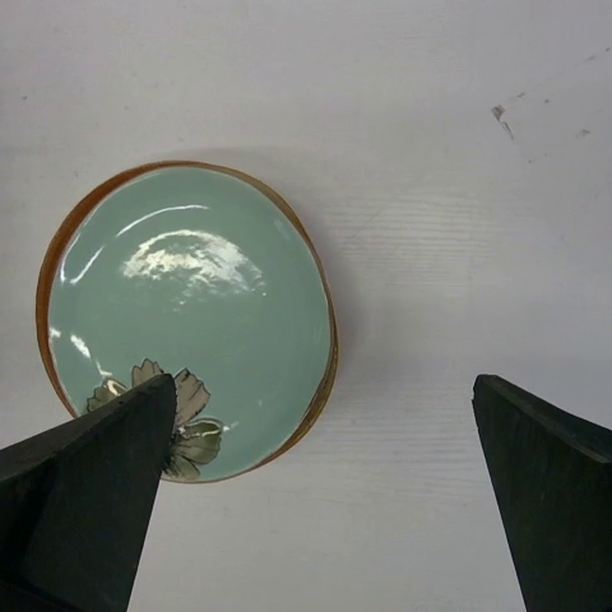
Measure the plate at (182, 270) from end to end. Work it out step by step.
Actual span: about 20.2 cm
Opposite edges: (134, 168), (236, 474)
Apparent span = sqrt((236 - 134)^2 + (474 - 168)^2) = 323 px
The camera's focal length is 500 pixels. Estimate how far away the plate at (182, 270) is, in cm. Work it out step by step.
Distance from the camera = focal length * actual span / apparent span = 500 * 20.2 / 323 = 31.3 cm
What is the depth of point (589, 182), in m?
0.324
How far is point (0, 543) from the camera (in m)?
0.070
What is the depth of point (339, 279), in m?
0.353
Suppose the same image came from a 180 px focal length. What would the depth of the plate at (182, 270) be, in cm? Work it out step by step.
Distance from the camera = focal length * actual span / apparent span = 180 * 20.2 / 323 = 11.3 cm
